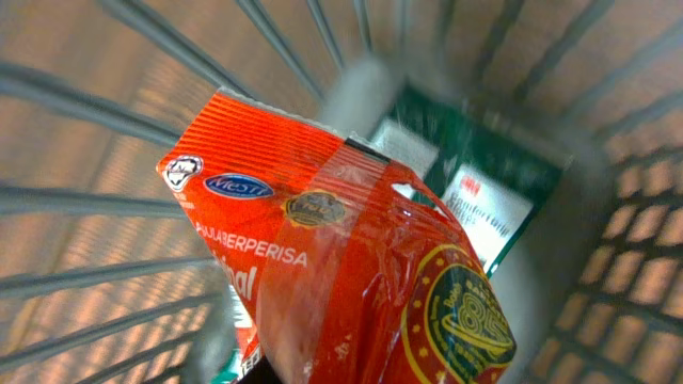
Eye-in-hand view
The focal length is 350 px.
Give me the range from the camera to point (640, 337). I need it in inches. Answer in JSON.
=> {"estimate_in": 7.0}
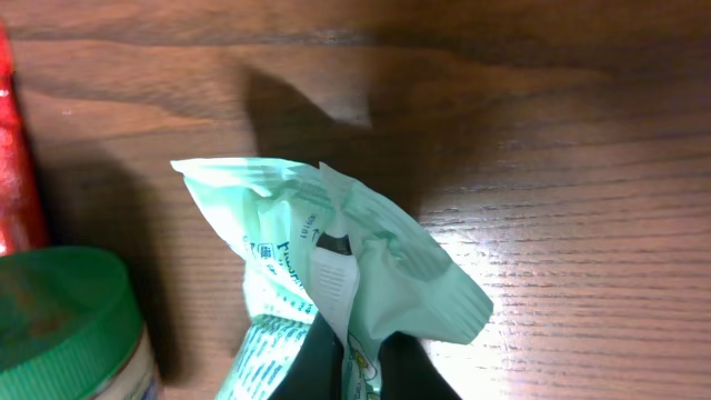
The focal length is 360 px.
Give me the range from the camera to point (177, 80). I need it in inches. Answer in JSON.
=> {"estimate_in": 4.2}
